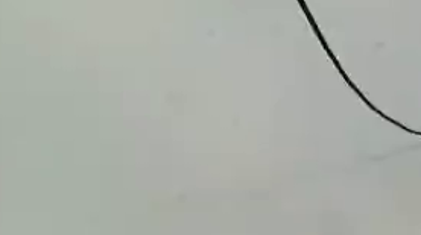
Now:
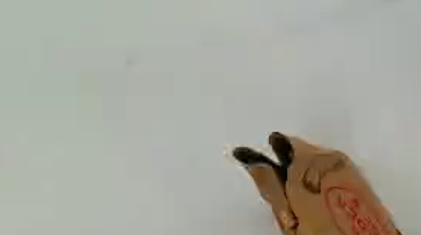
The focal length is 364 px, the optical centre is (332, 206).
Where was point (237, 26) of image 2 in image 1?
[268, 179]
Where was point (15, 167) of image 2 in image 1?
out of view
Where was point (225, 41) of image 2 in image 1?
[259, 189]
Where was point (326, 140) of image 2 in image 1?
out of view
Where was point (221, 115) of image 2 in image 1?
out of view
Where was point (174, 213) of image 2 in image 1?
out of view
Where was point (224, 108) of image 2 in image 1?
out of view
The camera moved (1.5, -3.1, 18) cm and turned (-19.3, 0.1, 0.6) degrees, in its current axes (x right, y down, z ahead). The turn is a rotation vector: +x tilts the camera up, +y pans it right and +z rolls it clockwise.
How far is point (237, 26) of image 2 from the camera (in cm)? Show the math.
Match in image 1: (268, 179)
Lens distortion: small
Corrected for the turn = (268, 179) rotated by (19.3, -0.1, -0.6) degrees = (261, 48)
Shift in x = 261 − 237 = 24 px
Pixels from centre = 261 − 332 = -71 px
Depth = (focal length × move right − pixels from centre × move ahead) / shift = (364 × 1.5 − (-71) × 18) / 24 = (546 − (-1278)) / 24 = 1824 / 24 = 76.0 cm
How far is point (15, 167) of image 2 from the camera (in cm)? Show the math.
Match in image 1: out of view, so can't triangulate
Estimated depth ≈ 72.9 cm
